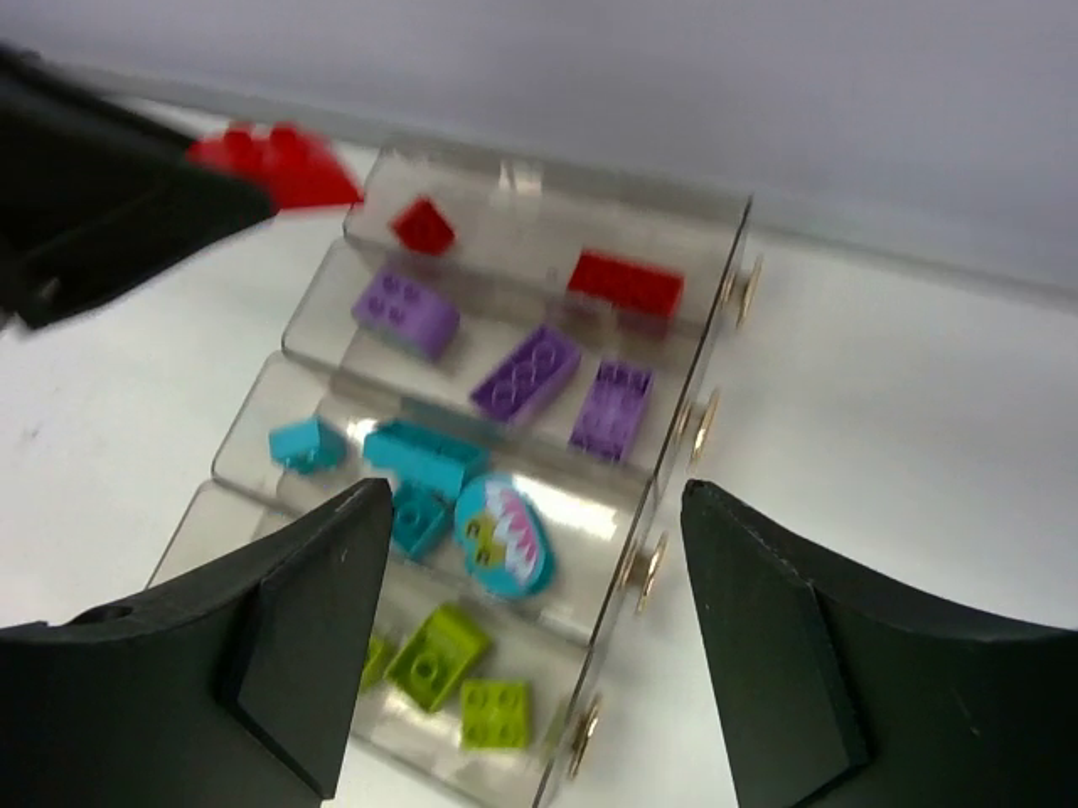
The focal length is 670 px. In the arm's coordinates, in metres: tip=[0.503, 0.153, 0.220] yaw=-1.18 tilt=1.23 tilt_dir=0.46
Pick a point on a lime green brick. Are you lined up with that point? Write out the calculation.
Lime green brick: pixel (496, 711)
Going straight down, the gripper lands at: (605, 574)
Gap right in the image ≈ -0.059 m
Gap up in the image ≈ -0.059 m
Image right, in the arm's axes = (cos(yaw), sin(yaw)) = (cos(-1.18), sin(-1.18)) = (0.381, -0.925)
Image up, in the arm's axes = (-sin(yaw), cos(yaw)) = (0.925, 0.381)
Move = gap right × image right + gap up × image up = -0.059 × (0.381, -0.925) + (-0.059) × (0.925, 0.381) = (-0.077, 0.032) m
Target = tip + move = (0.503, 0.153) + (-0.077, 0.032) = (0.426, 0.185) m
Distance to move = √((-0.077)² + 0.032²) = 0.083 m
Lined up (within 0.02 m)? 0.083 ≥ 0.02, so no
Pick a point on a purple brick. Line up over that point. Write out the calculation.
Purple brick: pixel (541, 366)
Going straight down, the gripper lands at: (605, 574)
Gap right in the image ≈ -0.037 m
Gap up in the image ≈ 0.121 m
Image right, in the arm's axes = (cos(yaw), sin(yaw)) = (cos(-1.18), sin(-1.18)) = (0.381, -0.925)
Image up, in the arm's axes = (-sin(yaw), cos(yaw)) = (0.925, 0.381)
Move = gap right × image right + gap up × image up = -0.037 × (0.381, -0.925) + 0.121 × (0.925, 0.381) = (0.098, 0.080) m
Target = tip + move = (0.503, 0.153) + (0.098, 0.080) = (0.601, 0.233) m
Distance to move = √(0.098² + 0.080²) = 0.127 m
Lined up already (within 0.02 m)? 0.127 ≥ 0.02, so no
